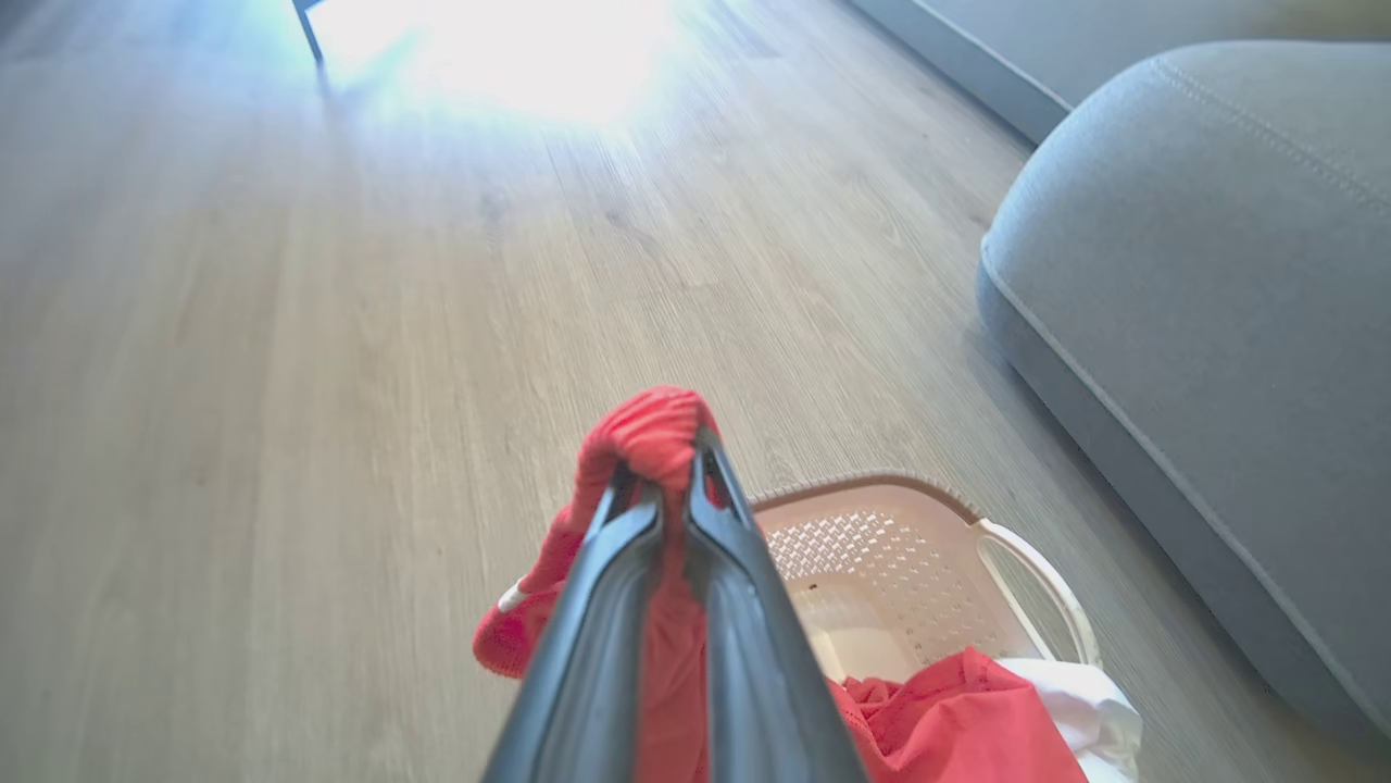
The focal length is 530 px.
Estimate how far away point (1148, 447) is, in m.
0.44
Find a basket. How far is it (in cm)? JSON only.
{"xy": [881, 550], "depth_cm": 41.8}
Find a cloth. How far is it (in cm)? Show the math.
Location: (1089, 708)
Edge pixels: (1058, 729), (1115, 685)
Size in the image = √((1115 - 1058)² + (729 - 685)²) = 72 px
True size ≈ 3.8 cm
Depth = focal length · true size / size in the image = 530 · 3.8 / 72 = 28.0 cm
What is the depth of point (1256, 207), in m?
0.34
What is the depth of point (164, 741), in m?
0.37
